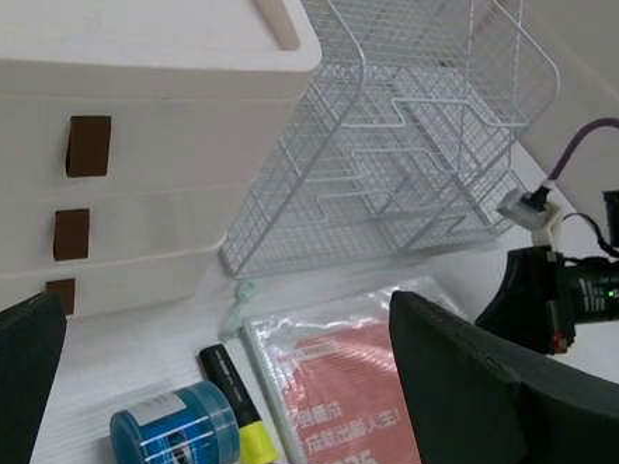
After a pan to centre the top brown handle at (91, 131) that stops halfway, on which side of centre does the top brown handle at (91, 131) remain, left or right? left
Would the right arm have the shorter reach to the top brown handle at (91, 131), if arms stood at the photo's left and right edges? no
